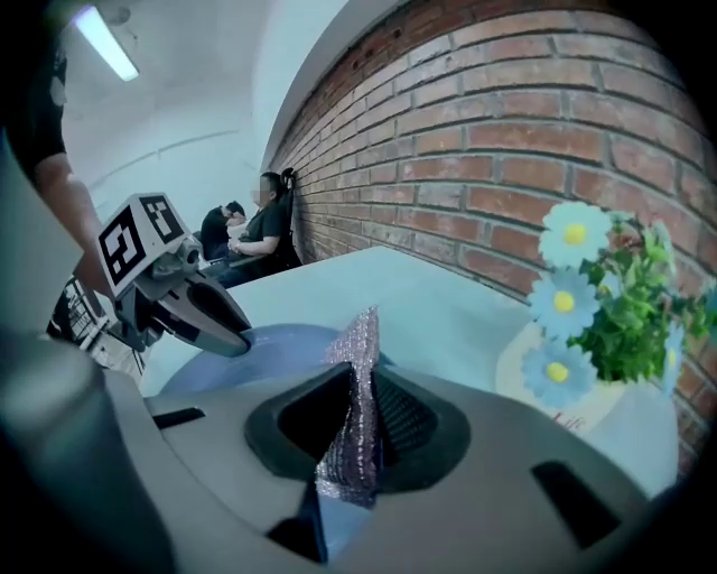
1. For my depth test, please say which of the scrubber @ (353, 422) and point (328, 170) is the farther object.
Point (328, 170)
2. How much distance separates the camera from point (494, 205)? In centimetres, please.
23.8 centimetres
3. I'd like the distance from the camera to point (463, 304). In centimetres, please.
24.8 centimetres
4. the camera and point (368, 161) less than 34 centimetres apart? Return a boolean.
False
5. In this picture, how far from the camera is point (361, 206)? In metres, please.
0.563 metres
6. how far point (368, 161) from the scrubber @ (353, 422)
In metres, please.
0.589 metres
